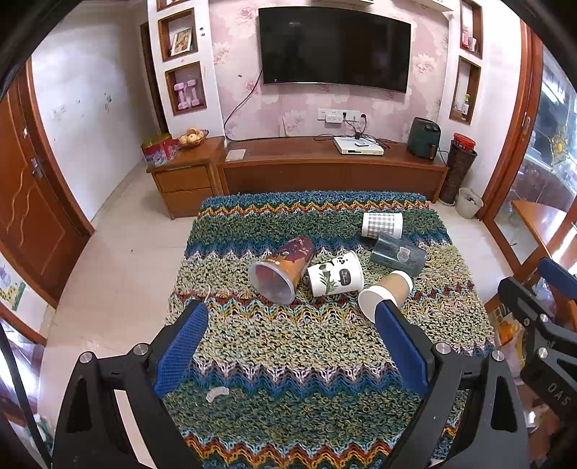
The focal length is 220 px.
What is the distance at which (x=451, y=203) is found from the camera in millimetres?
1533

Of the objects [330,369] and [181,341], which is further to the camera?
[330,369]

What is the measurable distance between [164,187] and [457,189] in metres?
2.268

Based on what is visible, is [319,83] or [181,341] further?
[319,83]

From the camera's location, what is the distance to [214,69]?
108.4 cm

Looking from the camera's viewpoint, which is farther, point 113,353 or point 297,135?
point 297,135

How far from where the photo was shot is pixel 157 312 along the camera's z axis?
102.3 cm

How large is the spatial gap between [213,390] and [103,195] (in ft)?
7.817

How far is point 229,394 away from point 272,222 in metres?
0.372

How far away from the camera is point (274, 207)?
0.552m

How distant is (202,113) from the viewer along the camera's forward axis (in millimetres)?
1313

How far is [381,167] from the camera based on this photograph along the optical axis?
134.9 cm

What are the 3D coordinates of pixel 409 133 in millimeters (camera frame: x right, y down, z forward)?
(949, -855, 1418)

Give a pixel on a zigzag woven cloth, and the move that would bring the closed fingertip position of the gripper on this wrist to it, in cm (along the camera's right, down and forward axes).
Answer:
(289, 346), offset (-0.1, 13.1, 19.1)

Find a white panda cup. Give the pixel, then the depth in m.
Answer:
[335, 274], 0.343 m

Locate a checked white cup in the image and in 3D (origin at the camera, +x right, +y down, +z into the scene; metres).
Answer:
(382, 224), at (0.189, -0.033, 0.422)

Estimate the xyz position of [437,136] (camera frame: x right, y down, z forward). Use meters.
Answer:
(1.103, -0.782, 1.240)

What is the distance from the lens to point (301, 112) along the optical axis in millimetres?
1445

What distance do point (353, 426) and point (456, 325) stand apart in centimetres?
26.4

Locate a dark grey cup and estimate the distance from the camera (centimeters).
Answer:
(397, 254), 37.1 centimeters

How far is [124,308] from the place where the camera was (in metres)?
1.020

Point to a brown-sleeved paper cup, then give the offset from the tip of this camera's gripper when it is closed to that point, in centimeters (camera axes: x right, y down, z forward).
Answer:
(388, 292), offset (14.8, 4.2, 17.3)

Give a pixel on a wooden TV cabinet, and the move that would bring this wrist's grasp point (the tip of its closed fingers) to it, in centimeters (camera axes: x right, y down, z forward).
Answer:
[332,170], offset (27.8, -49.9, 124.5)
